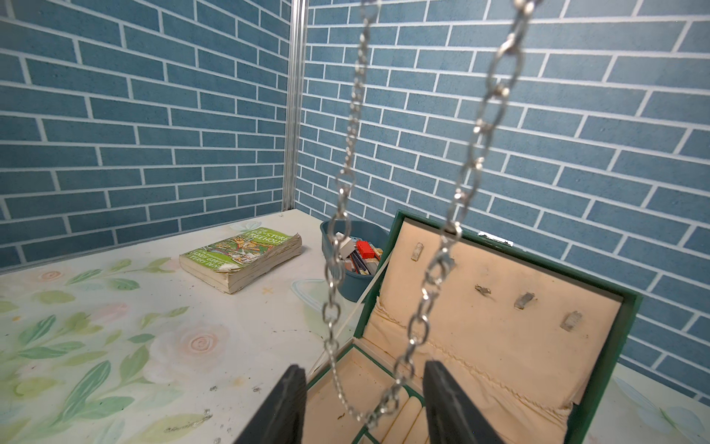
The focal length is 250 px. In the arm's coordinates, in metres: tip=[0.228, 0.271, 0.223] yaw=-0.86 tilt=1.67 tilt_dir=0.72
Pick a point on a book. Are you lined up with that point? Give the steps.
Book: at (233, 261)
Where the gripper would land, going straight down: below the image
Gap right in the image ~ -0.212 m
Gap up in the image ~ 0.344 m
Image right, in the arm's axes = (cos(yaw), sin(yaw)) = (cos(-0.86), sin(-0.86)) = (0.652, -0.758)
Image up, in the arm's axes = (-sin(yaw), cos(yaw)) = (0.758, 0.652)
Move = gap right * image right + gap up * image up = -0.212 * (0.652, -0.758) + 0.344 * (0.758, 0.652) = (0.123, 0.385) m
New position = tip + move = (0.228, 0.271) + (0.123, 0.385) = (0.351, 0.656) m
Length of the move = sqrt(0.123**2 + 0.385**2) = 0.404 m
Lined up (within 0.02 m)? 0.404 >= 0.02, so no
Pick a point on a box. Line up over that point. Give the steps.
Box: at (531, 363)
Where the gripper would land, going straight down: below the image
Gap right in the image ~ 0.193 m
Gap up in the image ~ 0.121 m
Image right, in the arm's axes = (cos(yaw), sin(yaw)) = (cos(-0.86), sin(-0.86)) = (0.652, -0.758)
Image up, in the arm's axes = (-sin(yaw), cos(yaw)) = (0.758, 0.652)
Move = gap right * image right + gap up * image up = 0.193 * (0.652, -0.758) + 0.121 * (0.758, 0.652) = (0.218, -0.067) m
New position = tip + move = (0.228, 0.271) + (0.218, -0.067) = (0.446, 0.204) m
Length of the move = sqrt(0.218**2 + (-0.067)**2) = 0.228 m
Lined up already (within 0.02 m)? 0.228 >= 0.02, so no
